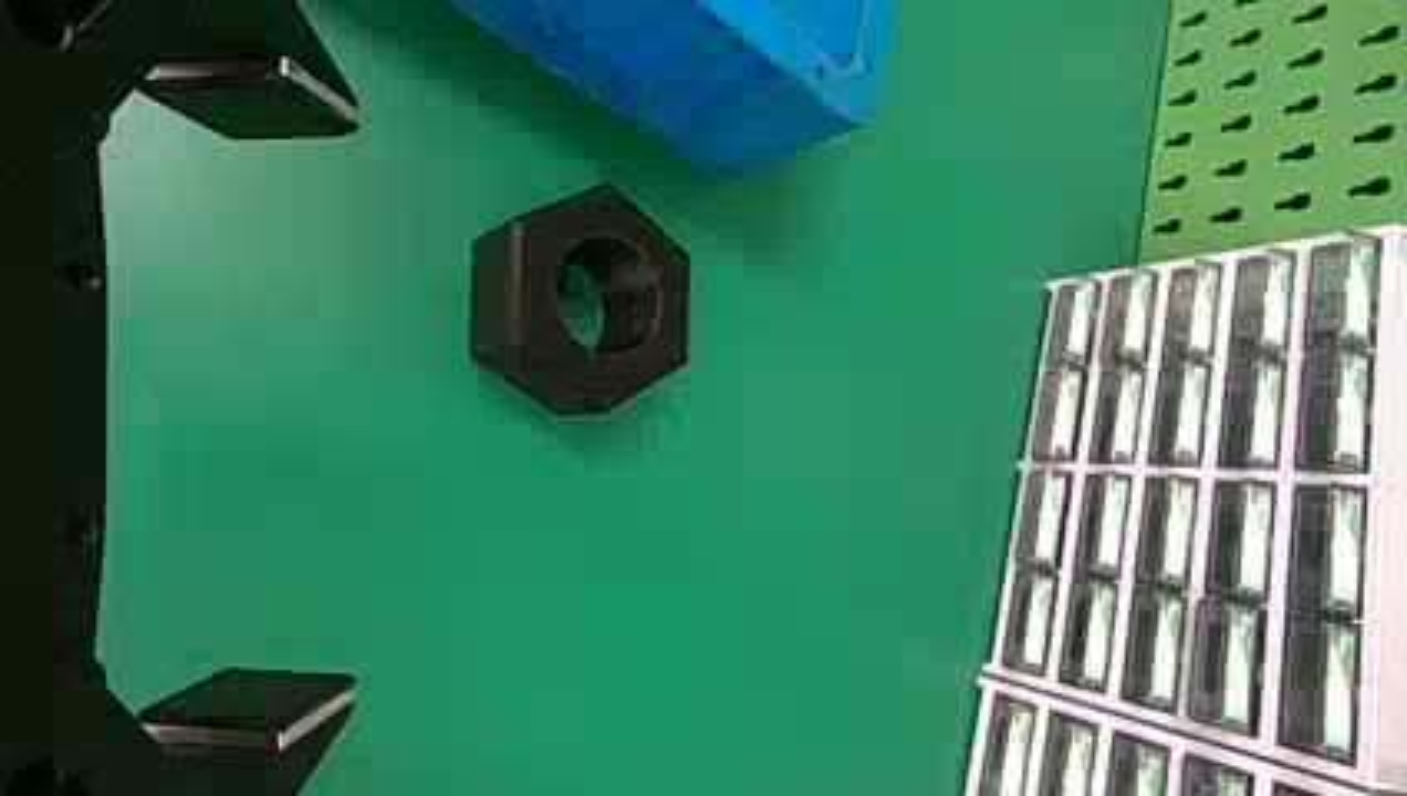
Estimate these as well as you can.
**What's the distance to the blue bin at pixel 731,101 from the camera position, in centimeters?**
32.2

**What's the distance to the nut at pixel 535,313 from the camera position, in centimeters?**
27.8

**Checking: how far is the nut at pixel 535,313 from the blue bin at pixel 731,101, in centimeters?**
13.5

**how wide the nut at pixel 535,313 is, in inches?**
3.6

